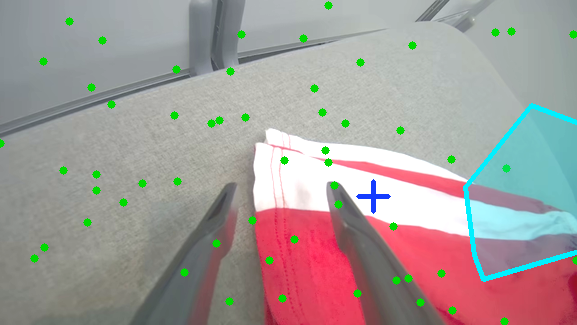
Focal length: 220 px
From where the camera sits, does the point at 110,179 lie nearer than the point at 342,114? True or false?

True

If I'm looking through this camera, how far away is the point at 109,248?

Around 4.2 in

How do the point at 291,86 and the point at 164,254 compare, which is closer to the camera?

The point at 164,254

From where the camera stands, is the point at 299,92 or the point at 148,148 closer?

The point at 148,148

